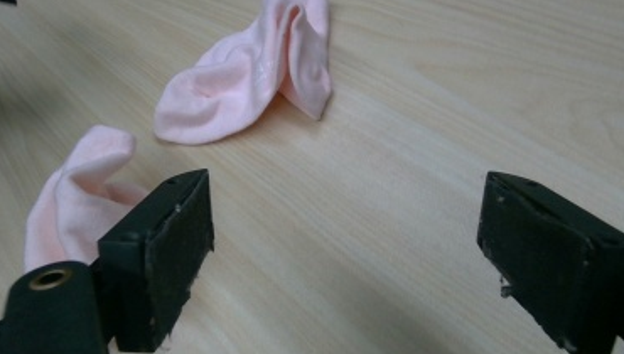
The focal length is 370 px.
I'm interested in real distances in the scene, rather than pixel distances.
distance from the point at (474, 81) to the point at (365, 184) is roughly 8 cm
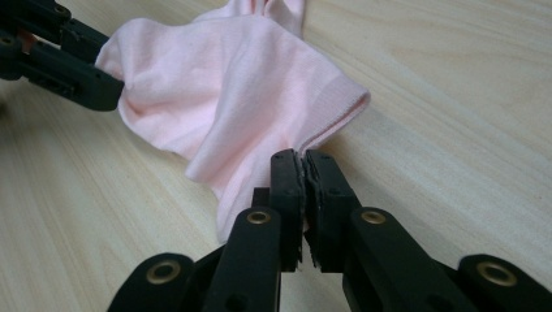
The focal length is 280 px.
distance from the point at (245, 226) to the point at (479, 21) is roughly 16 cm
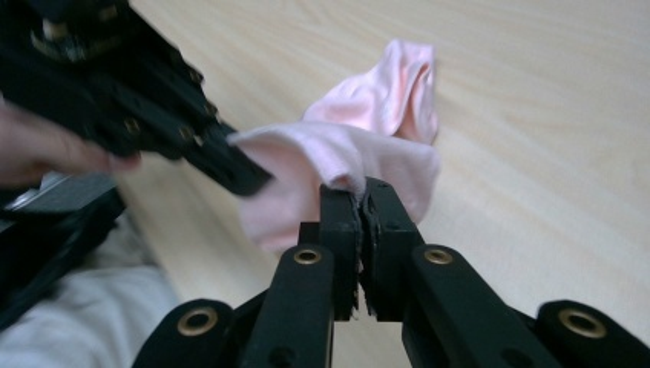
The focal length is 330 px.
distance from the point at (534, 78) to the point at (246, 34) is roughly 27 cm
